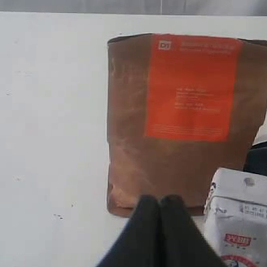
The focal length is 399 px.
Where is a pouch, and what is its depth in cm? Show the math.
Location: (188, 120)
Endpoints: (107, 124), (259, 126)
Apparent span = √((259 − 107)² + (126 − 124)²) = 152 px
Physical span ≈ 12.0 cm
Depth = focal length × physical span / apparent span = 399 × 12.0 / 152 = 31.5 cm
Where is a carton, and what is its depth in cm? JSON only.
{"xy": [245, 225], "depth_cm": 25.2}
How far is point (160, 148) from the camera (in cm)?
31.7
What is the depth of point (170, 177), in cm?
33.5
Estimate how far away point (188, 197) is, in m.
0.35
